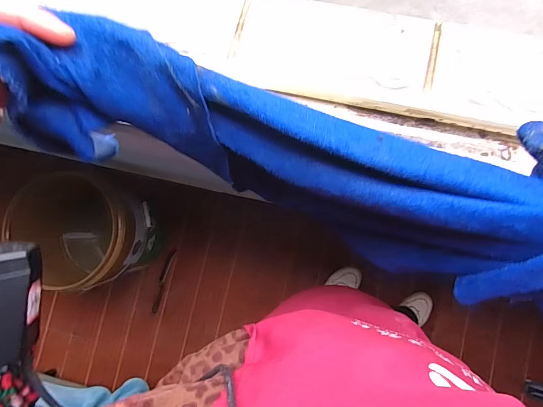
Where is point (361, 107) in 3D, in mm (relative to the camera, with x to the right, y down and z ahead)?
(87, -93, 344)

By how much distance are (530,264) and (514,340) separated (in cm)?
117.5

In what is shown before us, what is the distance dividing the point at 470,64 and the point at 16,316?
1.375 feet

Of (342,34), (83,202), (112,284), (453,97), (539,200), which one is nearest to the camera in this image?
(539,200)

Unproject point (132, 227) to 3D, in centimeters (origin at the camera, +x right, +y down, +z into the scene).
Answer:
(-37.9, 6.4, 105.9)

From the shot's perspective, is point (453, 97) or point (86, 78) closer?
point (86, 78)

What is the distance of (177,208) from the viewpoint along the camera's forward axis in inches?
51.86

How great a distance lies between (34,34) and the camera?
19.5 centimetres

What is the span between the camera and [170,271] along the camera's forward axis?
1329 mm

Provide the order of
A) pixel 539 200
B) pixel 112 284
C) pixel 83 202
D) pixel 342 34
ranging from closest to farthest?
1. pixel 539 200
2. pixel 342 34
3. pixel 83 202
4. pixel 112 284

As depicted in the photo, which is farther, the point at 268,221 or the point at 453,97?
the point at 268,221

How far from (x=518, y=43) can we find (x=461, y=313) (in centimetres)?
104.2

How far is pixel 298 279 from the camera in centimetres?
122.7

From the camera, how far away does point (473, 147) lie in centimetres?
32.5

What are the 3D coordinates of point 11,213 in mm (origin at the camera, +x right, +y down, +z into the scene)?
(-683, 25, 1045)

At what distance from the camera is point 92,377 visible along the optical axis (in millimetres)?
1332

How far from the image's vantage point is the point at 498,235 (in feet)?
0.657

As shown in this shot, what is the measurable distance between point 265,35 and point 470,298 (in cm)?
32.0

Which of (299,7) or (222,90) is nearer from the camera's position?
(222,90)

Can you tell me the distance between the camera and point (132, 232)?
105.8cm

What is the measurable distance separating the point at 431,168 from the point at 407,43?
8.54 inches

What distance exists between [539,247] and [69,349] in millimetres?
1506

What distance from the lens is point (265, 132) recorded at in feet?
0.812
